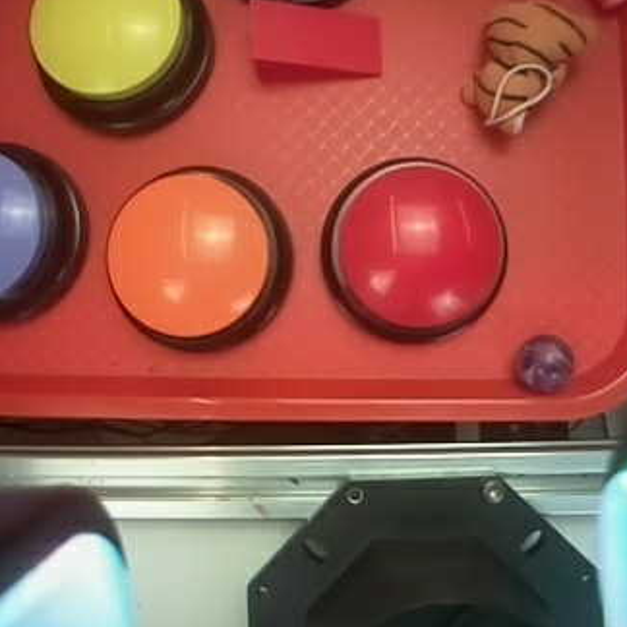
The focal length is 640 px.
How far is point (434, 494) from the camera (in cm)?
27.9
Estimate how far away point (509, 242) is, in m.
0.319
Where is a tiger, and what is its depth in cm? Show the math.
Location: (523, 57)
Opposite edges: (478, 112), (559, 6)
Apparent span = √((559 - 478)² + (112 - 6)²) = 133 px
Real span ≈ 5.9 cm
Depth = focal length · real span / apparent span = 640 · 5.9 / 133 = 28.4 cm
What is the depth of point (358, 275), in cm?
29.4
